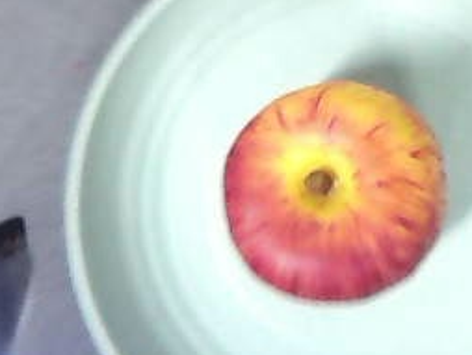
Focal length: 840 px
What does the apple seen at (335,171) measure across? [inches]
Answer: 2.6 in
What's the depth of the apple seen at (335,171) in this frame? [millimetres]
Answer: 242 mm
